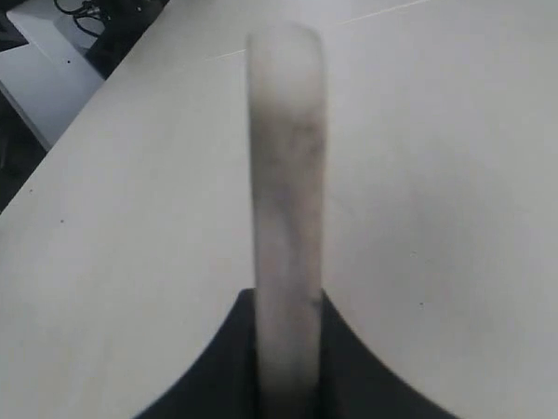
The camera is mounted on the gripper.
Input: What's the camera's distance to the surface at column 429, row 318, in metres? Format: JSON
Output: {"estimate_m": 0.252}
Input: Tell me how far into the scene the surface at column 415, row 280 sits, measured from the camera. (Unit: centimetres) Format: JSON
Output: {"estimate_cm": 27.3}
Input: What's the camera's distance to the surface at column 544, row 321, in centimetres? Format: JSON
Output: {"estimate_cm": 23.3}
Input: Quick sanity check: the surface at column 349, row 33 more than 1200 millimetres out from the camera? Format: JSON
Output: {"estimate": false}
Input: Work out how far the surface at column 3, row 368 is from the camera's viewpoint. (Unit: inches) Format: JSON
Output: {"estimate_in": 12.5}
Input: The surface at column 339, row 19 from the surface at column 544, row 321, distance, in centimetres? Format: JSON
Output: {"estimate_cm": 52.3}
